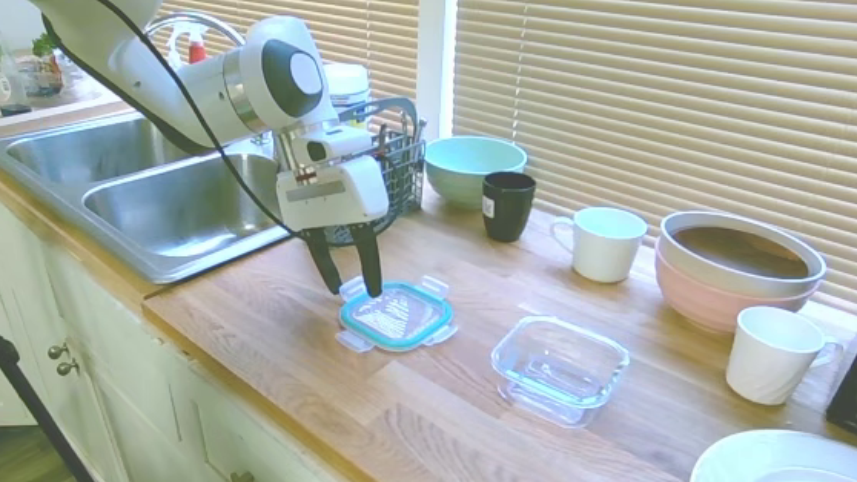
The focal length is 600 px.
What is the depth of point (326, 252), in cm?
81.6
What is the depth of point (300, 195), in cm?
78.7
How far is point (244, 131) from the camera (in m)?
0.654
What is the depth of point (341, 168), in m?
0.681
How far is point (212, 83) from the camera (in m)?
0.625
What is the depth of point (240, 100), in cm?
62.1
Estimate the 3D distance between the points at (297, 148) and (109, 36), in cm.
26.8
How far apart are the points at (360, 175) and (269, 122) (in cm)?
11.6
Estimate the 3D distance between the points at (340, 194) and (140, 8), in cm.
31.4
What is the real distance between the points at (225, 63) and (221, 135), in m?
0.078
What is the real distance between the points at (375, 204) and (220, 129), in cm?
19.0
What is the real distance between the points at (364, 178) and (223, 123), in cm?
16.5
